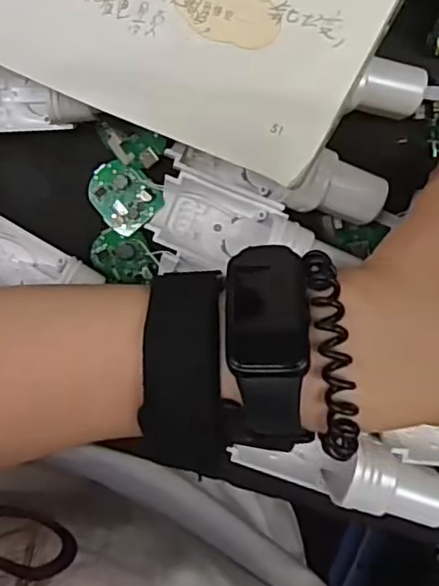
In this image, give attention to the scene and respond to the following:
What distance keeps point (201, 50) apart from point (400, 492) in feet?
0.660

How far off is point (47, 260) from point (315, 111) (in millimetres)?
148

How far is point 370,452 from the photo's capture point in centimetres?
28.2

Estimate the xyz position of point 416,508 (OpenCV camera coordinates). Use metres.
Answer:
(0.079, 0.087, 0.283)

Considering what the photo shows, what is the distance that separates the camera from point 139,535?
260mm

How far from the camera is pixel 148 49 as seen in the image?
190 mm

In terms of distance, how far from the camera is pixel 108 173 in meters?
0.277

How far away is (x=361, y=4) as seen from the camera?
176 mm

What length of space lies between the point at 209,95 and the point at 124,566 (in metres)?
0.176

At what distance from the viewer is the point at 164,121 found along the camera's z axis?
0.658 feet

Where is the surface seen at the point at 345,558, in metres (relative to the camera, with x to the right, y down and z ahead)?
(0.132, 0.285, 0.745)

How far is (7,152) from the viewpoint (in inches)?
10.61

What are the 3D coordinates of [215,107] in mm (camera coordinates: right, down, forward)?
(-1, -64, 197)

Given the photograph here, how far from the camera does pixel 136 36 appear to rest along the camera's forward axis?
0.189 m

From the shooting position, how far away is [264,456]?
0.297m
